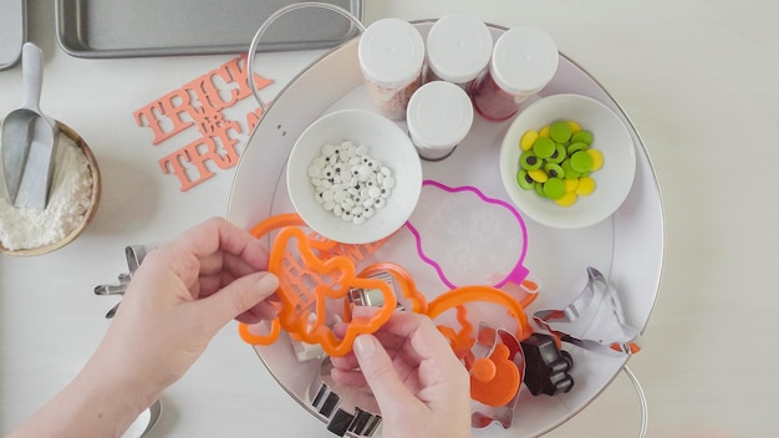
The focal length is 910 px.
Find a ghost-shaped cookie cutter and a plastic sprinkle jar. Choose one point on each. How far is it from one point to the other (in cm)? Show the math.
Ghost-shaped cookie cutter: at (592, 320), depth: about 65.6 cm
Plastic sprinkle jar: at (391, 65), depth: about 60.7 cm
Difference across the image: about 22.9 cm
Depth difference = 65.6 - 60.7 = 4.9 cm
Total distance = sqrt(difference across the image^2 + depth difference^2) = sqrt(22.9^2 + 4.9^2) = 23.4 cm
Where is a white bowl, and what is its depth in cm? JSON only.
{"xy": [378, 149], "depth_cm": 66.8}
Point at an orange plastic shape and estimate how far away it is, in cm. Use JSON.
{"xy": [494, 378], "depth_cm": 64.2}
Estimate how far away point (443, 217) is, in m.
0.683
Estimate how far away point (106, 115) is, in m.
0.715
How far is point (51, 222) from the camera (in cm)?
66.4
